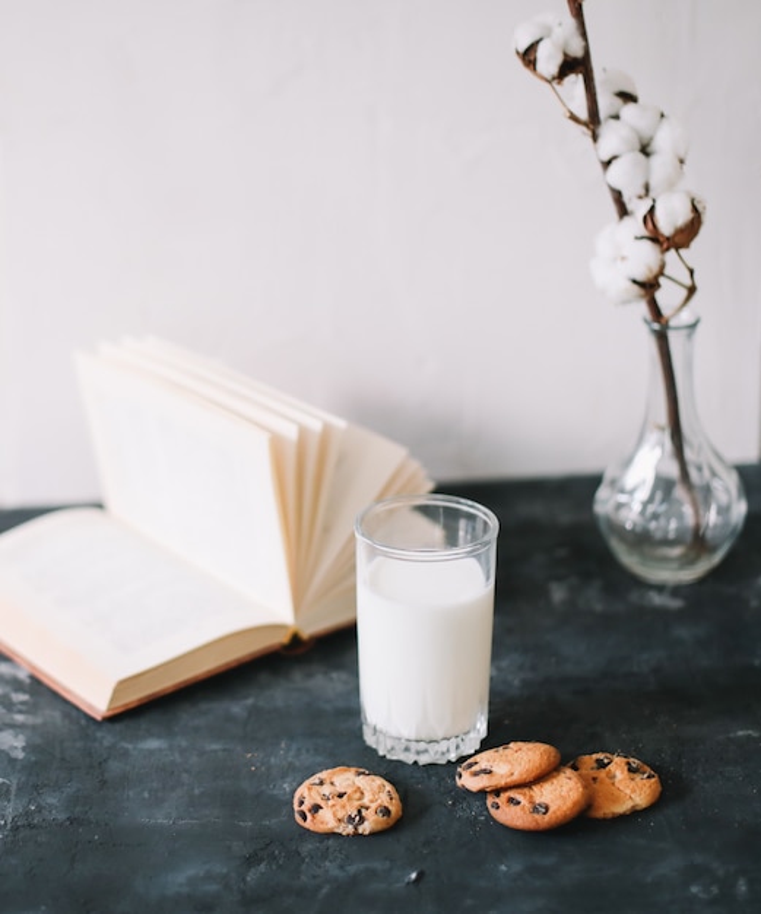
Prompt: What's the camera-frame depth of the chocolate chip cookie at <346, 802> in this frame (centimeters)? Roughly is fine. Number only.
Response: 85

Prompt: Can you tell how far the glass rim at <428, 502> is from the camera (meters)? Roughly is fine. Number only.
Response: 0.93

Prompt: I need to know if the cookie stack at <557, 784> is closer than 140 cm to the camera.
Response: yep

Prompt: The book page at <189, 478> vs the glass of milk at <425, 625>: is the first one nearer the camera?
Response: nope

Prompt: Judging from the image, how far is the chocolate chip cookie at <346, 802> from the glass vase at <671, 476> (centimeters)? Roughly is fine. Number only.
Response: 31

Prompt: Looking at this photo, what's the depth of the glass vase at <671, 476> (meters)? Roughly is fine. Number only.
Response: 1.05

